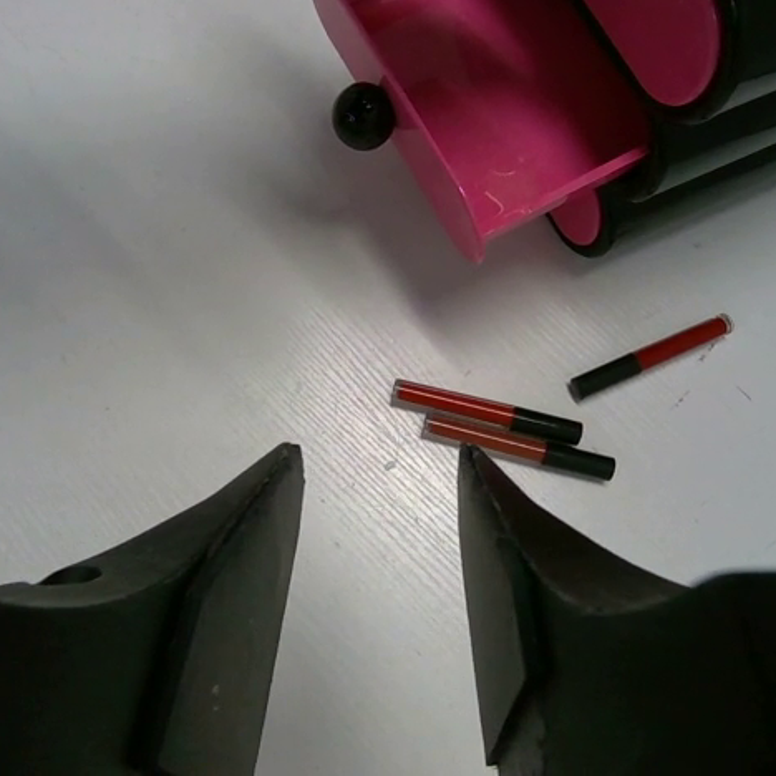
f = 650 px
the slim red-and-black stick at x=707, y=332 horizontal side vs hand: Right.
the black knob lateral displacement relative to the gripper: 15 millimeters left.
forward distance from the fingertips along the gripper's axis to the slim red-and-black stick at x=707, y=332: 183 millimeters.
gripper advance to level with the black knob: 207 millimeters.
